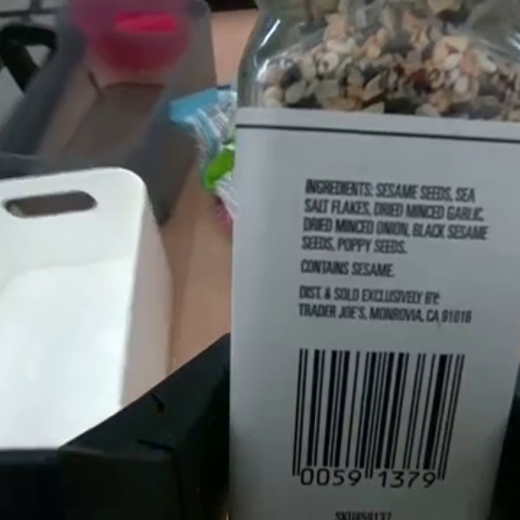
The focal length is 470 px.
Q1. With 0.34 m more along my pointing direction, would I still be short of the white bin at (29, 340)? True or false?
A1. false

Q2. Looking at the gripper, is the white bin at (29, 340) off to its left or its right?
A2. left

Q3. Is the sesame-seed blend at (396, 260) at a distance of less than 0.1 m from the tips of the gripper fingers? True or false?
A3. true

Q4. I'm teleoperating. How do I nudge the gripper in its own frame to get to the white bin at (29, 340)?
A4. 0.183 m to the left, 0.095 m down and 0.172 m forward

